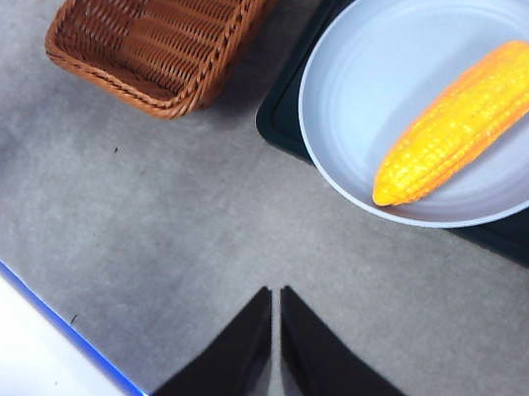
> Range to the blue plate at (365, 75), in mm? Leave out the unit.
355
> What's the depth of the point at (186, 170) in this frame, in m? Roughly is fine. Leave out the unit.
0.40
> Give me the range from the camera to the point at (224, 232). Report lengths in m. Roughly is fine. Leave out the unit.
0.37
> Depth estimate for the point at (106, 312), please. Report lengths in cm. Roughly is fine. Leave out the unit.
38
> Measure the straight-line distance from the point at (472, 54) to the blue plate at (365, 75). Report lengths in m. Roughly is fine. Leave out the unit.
0.08
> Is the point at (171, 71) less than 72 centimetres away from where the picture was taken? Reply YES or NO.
YES
